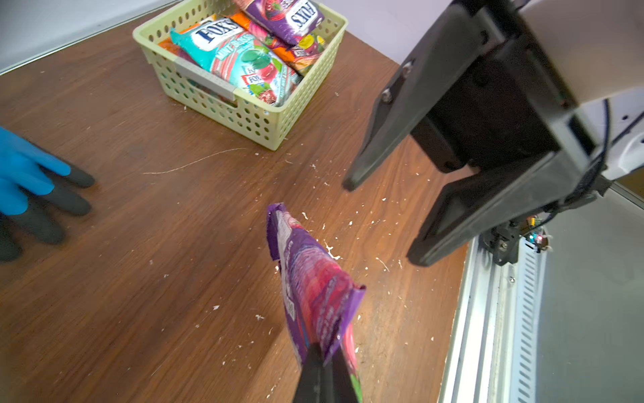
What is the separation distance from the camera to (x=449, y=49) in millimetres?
99

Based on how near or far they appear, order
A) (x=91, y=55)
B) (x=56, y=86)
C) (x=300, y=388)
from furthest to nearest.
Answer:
(x=91, y=55), (x=56, y=86), (x=300, y=388)

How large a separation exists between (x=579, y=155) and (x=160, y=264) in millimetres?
354

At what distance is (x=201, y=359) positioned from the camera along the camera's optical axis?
0.775ft

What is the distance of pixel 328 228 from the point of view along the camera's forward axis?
335 millimetres

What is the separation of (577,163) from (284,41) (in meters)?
0.408

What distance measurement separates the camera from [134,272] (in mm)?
254

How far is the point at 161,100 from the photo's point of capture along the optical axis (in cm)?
35.9

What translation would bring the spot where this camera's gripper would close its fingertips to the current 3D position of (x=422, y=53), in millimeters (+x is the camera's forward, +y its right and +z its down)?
(9, 46, -121)

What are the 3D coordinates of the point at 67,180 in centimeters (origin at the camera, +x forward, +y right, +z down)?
(26.5, -29.9, -4.3)

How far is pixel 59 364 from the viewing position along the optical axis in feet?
0.685

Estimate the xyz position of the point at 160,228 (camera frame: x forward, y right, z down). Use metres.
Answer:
(0.279, -0.200, 0.011)

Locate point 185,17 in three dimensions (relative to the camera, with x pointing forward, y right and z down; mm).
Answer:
(351, -212, -292)

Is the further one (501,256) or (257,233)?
(501,256)

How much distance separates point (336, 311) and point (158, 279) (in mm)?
262

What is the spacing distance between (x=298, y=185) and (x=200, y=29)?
23.8 centimetres

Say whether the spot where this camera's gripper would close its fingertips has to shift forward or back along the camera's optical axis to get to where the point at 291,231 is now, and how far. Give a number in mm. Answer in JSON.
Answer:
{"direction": "forward", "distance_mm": 51}

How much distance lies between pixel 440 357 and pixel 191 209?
37.5 cm

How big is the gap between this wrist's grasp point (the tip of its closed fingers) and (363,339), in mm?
215

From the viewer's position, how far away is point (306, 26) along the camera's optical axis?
0.386m

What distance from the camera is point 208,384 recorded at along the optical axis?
0.752 feet

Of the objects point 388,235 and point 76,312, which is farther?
point 388,235

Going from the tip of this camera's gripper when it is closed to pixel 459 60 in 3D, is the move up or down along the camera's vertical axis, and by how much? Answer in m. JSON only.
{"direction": "up", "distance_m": 0.115}

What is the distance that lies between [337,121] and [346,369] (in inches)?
16.70

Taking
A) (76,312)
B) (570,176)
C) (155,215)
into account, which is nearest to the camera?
(570,176)

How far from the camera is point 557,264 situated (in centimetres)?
41.2

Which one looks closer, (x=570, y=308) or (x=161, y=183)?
(x=161, y=183)
